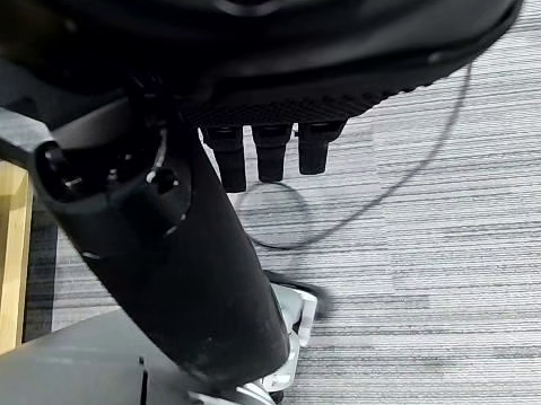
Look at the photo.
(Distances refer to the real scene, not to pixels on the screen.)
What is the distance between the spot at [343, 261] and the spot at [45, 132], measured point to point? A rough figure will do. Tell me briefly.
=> Just about 25 inches.
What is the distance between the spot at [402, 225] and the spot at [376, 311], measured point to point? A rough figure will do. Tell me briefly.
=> Just about 6 inches.
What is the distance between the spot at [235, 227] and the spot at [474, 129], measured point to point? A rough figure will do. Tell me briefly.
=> Just about 24 inches.
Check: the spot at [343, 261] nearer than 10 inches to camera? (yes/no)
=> No
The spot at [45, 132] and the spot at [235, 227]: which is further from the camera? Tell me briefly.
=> It's the spot at [45, 132].
